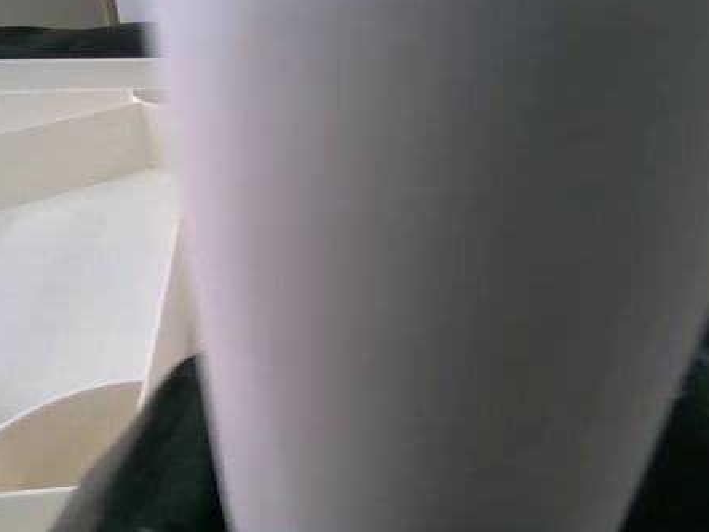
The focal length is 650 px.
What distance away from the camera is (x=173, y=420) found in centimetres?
6.4

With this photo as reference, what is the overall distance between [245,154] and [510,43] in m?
0.020

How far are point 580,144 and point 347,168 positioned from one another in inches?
0.62

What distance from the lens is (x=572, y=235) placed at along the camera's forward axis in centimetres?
4.5

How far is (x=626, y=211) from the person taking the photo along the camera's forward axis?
1.74 inches

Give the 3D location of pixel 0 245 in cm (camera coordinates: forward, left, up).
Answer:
(27.6, 14.9, 0.9)

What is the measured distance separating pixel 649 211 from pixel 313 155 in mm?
24

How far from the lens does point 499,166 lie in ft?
0.141

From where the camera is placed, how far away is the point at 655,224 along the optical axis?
4.5cm

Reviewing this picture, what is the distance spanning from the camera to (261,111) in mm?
46

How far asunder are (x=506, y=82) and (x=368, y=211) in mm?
13

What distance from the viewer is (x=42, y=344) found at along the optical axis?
0.216 metres

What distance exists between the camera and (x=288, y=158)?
0.047 m

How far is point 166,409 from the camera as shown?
6.5cm

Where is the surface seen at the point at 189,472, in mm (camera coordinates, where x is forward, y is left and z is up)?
(59, 15, -19)

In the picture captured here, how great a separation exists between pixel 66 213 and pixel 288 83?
11.25 inches

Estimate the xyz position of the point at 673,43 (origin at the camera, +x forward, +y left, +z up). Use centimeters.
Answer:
(3.9, -2.0, 1.4)
